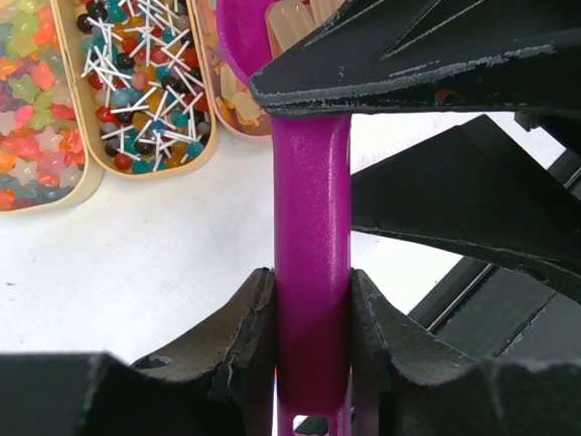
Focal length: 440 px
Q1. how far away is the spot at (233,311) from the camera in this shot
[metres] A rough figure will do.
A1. 0.10 metres

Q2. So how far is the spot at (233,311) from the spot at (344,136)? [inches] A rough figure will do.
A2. 2 inches

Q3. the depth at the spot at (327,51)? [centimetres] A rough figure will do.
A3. 12 centimetres

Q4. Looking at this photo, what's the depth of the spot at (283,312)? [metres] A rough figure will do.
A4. 0.13 metres

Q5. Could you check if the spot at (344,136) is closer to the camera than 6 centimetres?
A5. no

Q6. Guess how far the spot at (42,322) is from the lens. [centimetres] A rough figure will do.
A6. 39 centimetres

